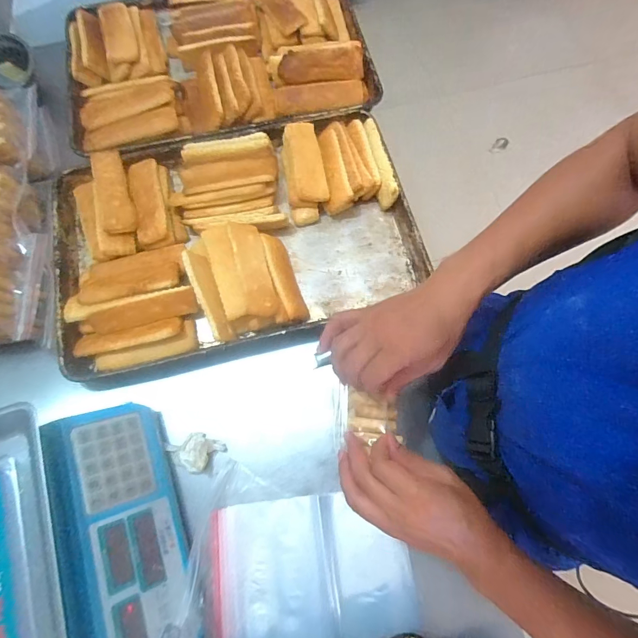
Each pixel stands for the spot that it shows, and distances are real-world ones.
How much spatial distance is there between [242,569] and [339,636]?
0.500ft

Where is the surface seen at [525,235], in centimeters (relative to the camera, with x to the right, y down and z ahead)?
(20.8, -8.4, 39.5)

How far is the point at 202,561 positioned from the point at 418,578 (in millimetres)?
300

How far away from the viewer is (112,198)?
2.225ft

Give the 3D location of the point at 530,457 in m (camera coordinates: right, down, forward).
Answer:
(0.182, 0.119, 0.339)

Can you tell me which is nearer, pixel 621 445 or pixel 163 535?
pixel 621 445

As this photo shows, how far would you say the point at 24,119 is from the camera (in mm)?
729

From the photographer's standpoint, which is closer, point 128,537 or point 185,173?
point 128,537

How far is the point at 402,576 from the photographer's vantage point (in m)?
0.550

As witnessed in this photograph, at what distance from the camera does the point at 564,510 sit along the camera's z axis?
31.0cm

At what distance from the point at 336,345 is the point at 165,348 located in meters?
0.352

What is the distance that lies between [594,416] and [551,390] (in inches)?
1.64

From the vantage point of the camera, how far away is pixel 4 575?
0.447 m

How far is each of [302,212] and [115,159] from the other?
13.92 inches

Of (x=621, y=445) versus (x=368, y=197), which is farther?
(x=368, y=197)

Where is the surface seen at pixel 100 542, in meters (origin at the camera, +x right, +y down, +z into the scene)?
(-0.273, 0.278, 0.491)

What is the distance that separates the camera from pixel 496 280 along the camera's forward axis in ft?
1.281

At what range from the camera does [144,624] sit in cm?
47.4

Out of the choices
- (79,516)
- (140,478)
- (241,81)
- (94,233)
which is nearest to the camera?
(79,516)

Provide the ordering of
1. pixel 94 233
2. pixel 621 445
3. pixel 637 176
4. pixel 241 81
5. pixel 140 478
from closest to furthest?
1. pixel 621 445
2. pixel 637 176
3. pixel 140 478
4. pixel 94 233
5. pixel 241 81

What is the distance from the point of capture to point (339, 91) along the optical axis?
2.541ft

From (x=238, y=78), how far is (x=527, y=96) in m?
1.634

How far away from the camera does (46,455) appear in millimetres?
506
